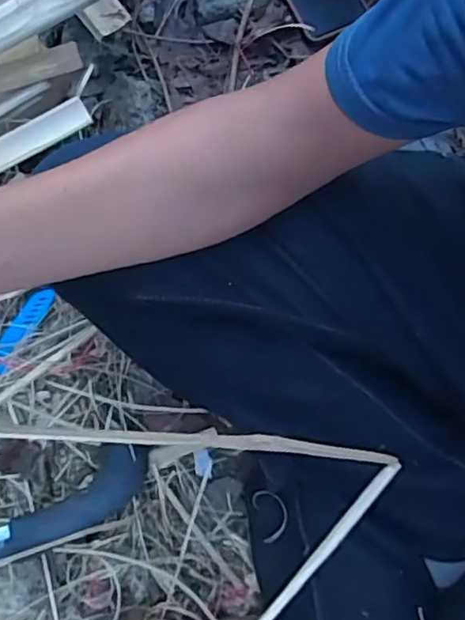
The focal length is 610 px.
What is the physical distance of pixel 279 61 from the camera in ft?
2.15

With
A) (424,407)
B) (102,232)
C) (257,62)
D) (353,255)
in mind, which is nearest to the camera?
(102,232)

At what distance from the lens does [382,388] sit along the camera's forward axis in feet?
1.61

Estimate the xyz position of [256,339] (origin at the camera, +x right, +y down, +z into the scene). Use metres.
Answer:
(0.016, 0.019, 0.452)

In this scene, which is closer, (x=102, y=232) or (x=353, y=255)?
(x=102, y=232)

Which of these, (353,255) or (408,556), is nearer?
(353,255)

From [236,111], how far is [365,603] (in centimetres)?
39.6

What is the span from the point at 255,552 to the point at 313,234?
29.9cm

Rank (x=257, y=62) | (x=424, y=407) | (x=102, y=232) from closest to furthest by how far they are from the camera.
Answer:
(x=102, y=232), (x=424, y=407), (x=257, y=62)

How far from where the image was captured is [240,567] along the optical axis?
614 mm

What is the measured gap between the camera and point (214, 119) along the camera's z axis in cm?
34.0

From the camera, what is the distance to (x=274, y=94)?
0.35m

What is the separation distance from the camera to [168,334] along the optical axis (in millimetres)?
442

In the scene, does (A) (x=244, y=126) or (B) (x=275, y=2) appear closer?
(A) (x=244, y=126)

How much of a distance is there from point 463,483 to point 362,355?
134 mm

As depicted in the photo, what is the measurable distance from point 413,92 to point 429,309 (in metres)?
0.18

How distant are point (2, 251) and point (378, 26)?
0.22m

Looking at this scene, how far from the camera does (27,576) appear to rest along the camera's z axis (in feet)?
1.94

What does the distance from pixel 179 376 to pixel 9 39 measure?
29.9 centimetres

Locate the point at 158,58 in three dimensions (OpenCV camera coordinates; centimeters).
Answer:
(-8.2, -28.0, 63.8)

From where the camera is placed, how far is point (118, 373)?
1.919 feet

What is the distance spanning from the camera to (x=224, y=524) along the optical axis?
24.13 inches

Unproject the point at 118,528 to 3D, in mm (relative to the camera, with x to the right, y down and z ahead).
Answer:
(-110, 202, 609)
